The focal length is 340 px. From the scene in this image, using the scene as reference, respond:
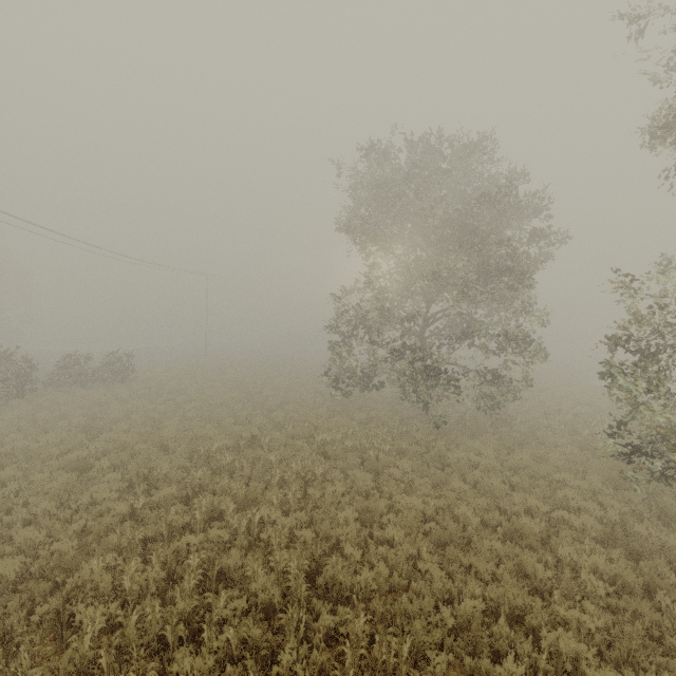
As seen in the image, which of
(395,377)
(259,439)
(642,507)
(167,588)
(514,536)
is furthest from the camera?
(395,377)

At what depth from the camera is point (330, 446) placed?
535 inches

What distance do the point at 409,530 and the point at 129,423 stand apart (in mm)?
14161

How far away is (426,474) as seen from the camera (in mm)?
11656

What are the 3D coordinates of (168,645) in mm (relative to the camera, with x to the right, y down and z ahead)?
(-2768, 5028, 5520)

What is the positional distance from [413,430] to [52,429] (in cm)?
1615

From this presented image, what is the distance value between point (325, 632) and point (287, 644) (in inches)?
36.9

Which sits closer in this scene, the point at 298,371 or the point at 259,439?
the point at 259,439

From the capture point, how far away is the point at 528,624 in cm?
578

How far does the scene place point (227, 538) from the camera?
7.59m

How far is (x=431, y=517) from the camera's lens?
29.9 ft

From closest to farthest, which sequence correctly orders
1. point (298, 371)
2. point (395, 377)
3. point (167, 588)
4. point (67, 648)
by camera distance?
point (67, 648)
point (167, 588)
point (395, 377)
point (298, 371)

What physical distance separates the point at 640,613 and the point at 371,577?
4639 millimetres

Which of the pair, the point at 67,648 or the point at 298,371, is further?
the point at 298,371

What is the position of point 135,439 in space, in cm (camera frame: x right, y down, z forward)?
(-842, 424, 1406)

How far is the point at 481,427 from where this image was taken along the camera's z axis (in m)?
17.3

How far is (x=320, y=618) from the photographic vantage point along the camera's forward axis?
5742 millimetres

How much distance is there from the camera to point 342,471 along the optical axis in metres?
12.2

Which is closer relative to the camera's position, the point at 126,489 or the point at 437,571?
the point at 437,571

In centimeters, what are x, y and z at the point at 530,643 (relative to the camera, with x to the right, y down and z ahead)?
(304, 482, 533)

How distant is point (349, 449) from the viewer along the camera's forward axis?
13.6 m
